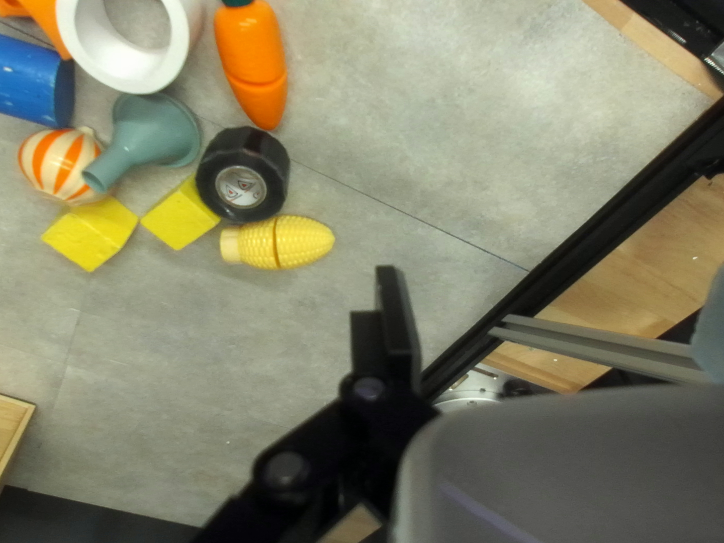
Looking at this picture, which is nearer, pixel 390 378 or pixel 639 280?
pixel 390 378

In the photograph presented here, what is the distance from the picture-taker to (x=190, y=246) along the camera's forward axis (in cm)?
40.7

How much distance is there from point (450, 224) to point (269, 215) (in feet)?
0.424

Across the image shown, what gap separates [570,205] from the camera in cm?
37.5

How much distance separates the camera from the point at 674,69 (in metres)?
0.311

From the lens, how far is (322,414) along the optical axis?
107 mm

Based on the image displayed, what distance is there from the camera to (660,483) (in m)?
0.068

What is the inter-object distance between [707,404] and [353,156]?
294 millimetres

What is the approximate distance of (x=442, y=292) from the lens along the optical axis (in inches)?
17.18

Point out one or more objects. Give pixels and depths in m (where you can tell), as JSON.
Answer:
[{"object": "orange carrot", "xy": [255, 60], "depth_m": 0.280}, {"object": "stripy ball", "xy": [60, 161], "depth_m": 0.308}, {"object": "gray funnel", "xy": [160, 130], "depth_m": 0.321}, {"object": "yellow corn", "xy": [280, 243], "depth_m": 0.362}, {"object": "white ring", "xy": [84, 60]}, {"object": "black tape roll", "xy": [241, 175], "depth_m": 0.329}]

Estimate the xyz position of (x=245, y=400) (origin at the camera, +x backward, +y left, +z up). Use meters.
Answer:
(-0.546, 0.118, -0.131)

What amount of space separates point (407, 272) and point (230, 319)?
158 millimetres

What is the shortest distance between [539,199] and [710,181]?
0.108 metres

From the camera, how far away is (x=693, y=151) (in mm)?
326

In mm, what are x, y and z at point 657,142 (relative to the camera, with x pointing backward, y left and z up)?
(-341, -185, 81)

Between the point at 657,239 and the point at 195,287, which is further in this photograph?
the point at 195,287

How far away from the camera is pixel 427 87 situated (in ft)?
1.049

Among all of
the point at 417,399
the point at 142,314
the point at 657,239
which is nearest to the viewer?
the point at 417,399
